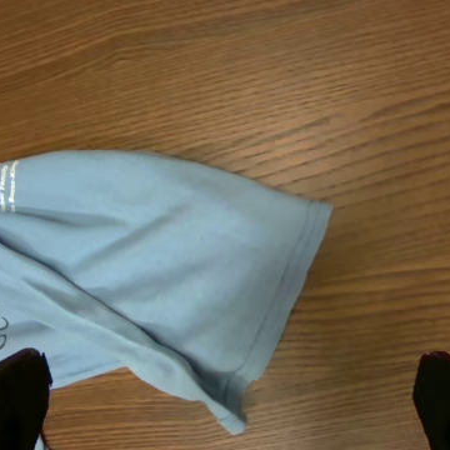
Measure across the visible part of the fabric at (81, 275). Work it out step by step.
Real size ≈ 18.5 cm
Edge pixels: (80, 151), (83, 377)
Size in pixels = √((83 - 80)² + (377 - 151)²) = 226 px
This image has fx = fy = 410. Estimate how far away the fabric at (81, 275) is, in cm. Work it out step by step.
Depth = focal length × real size / size in pixels = 410 × 18.5 / 226 = 33.6 cm
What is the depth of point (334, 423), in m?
0.304
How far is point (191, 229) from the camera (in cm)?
31.8
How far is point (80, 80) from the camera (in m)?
0.329
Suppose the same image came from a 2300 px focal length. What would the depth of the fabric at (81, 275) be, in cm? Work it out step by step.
Depth = focal length × real size / size in pixels = 2300 × 18.5 / 226 = 188.3 cm
